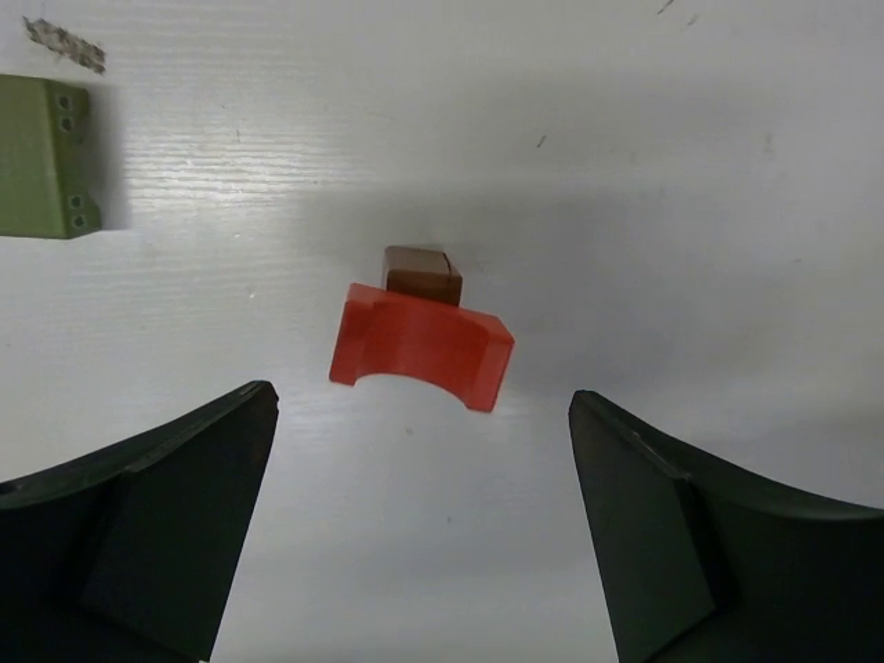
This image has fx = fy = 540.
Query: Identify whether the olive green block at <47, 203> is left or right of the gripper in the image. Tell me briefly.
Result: Left for the olive green block at <47, 203>.
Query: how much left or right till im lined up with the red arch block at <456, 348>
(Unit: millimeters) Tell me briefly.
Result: I'd say 11 millimeters right.
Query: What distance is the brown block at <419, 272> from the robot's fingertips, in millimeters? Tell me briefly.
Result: 73 millimeters from the fingertips.
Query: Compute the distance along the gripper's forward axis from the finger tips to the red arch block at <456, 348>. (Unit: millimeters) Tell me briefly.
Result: Close to 41 millimeters.
